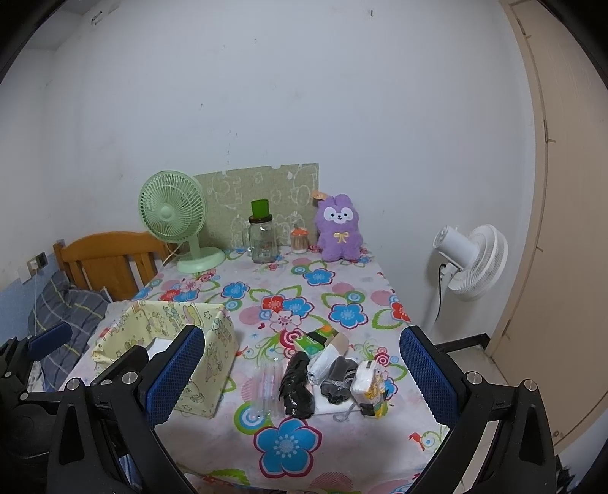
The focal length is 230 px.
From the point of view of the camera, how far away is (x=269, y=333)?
426 millimetres

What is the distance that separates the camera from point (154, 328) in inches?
14.82

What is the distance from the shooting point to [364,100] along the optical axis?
0.62 meters

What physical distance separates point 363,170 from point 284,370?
2.143 ft

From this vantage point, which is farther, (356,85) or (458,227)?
(458,227)

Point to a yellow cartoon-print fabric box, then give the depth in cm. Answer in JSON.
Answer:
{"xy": [216, 341], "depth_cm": 29.8}

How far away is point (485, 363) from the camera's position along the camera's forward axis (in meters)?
0.97

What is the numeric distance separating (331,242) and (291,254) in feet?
0.47

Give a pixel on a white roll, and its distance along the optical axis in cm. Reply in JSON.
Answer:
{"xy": [321, 361], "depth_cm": 30.9}

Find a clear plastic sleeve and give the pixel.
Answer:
(268, 383)

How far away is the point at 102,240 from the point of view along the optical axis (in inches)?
30.64

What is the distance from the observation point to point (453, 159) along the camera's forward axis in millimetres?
686

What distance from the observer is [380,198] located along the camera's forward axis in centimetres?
76.2

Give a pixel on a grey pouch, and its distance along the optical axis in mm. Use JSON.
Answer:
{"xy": [338, 379], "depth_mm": 256}

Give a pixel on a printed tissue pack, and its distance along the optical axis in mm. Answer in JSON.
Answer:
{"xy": [371, 387], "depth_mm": 230}

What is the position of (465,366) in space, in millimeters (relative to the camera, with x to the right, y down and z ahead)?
(937, 609, 1002)

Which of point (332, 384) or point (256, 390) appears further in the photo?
point (256, 390)

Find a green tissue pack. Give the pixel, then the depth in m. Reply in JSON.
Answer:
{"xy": [315, 339], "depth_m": 0.368}

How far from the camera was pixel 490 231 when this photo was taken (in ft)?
1.95

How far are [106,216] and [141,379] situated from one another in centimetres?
110.5

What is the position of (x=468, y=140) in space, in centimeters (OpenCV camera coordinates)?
(64.6, -46.5, 64.7)

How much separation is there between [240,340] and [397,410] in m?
0.30
